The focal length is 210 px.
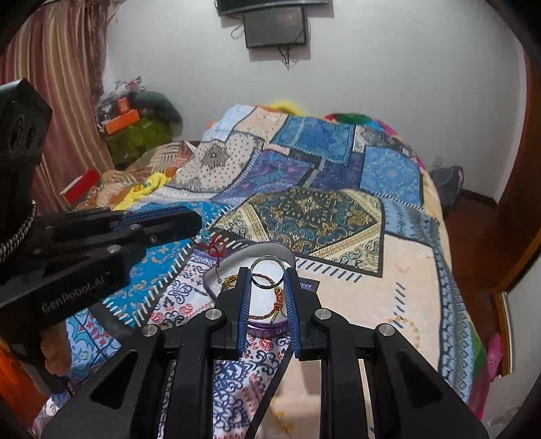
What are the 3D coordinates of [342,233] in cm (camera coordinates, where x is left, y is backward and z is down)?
(-10.0, -27.7, 1.9)

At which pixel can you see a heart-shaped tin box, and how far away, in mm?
(271, 251), 235 mm

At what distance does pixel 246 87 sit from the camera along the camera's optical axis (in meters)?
1.268

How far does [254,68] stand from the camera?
3.808 ft

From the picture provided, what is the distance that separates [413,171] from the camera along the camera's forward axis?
523mm

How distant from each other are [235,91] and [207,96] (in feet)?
0.792

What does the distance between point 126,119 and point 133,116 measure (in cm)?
5.7

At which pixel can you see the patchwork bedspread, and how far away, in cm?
(338, 202), 31.7 cm

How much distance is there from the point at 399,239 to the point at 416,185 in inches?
14.39

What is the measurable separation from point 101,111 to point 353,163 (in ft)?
6.497

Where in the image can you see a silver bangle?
[268,272]

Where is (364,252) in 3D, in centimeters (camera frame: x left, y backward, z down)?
(-12.4, -25.3, 4.2)

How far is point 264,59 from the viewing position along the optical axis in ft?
3.620

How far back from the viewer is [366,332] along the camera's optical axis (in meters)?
0.069

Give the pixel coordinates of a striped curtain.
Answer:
(58, 84)

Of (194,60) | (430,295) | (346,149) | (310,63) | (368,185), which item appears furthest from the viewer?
(194,60)

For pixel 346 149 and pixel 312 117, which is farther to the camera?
pixel 312 117

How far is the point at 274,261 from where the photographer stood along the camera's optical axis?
230mm

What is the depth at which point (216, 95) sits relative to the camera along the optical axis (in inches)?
53.23

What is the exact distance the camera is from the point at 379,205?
31.5 cm
